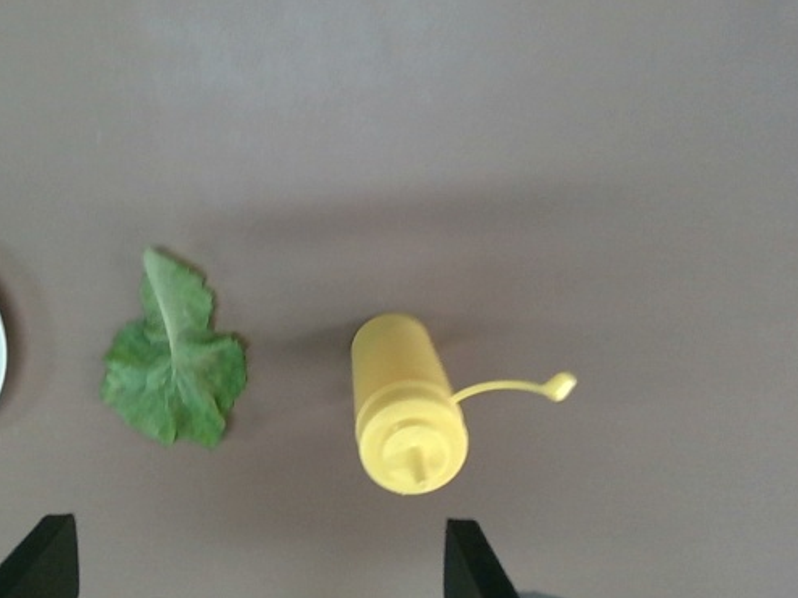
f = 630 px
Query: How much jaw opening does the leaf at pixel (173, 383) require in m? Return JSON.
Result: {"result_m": 0.112}
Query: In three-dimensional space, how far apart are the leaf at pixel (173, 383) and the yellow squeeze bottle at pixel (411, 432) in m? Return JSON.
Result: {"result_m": 0.237}
